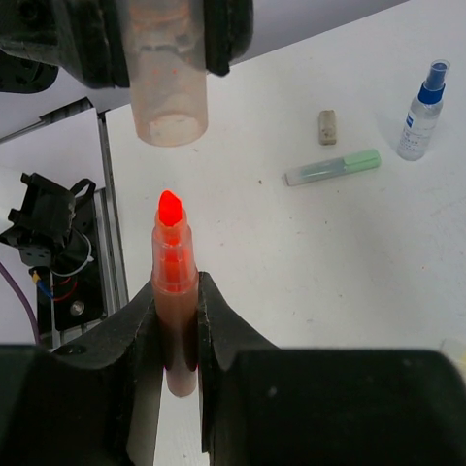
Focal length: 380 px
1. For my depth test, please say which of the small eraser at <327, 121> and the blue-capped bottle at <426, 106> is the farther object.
the small eraser
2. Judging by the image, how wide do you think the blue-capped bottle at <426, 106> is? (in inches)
around 1.3 inches
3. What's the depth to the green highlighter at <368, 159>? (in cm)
around 47.6 centimeters
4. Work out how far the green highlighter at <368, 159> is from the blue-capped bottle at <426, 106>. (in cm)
around 8.8 centimeters
